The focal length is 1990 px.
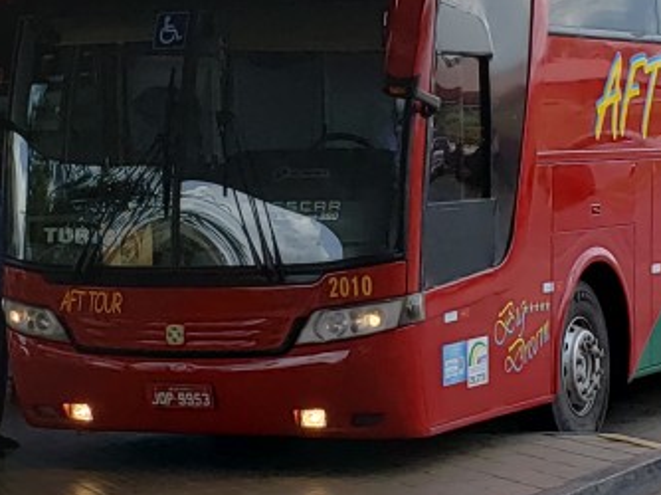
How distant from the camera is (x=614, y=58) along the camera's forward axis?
13.0m

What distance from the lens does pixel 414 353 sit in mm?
10688

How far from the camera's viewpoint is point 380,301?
10613mm

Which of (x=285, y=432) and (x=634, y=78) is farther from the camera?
(x=634, y=78)

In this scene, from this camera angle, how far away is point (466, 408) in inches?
441

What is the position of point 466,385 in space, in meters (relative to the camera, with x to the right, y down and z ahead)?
(0.76, 0.77, 11.19)

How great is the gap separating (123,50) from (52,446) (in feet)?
9.33

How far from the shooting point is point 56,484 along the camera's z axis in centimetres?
1116

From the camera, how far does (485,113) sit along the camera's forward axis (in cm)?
1140

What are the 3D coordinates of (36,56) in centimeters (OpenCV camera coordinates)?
(-168, -109, 1150)

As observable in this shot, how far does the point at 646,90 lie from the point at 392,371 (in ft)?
12.4

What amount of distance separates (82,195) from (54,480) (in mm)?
1604

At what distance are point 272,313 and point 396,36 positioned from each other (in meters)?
1.68

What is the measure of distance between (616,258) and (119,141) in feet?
12.0

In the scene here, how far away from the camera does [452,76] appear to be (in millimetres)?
11069

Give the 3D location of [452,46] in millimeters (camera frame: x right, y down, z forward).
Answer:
(668, -1104, 10925)

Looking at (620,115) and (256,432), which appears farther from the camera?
(620,115)

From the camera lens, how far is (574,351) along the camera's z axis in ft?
40.9

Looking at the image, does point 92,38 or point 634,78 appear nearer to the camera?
point 92,38

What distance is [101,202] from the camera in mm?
11175

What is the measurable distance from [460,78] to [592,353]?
245cm
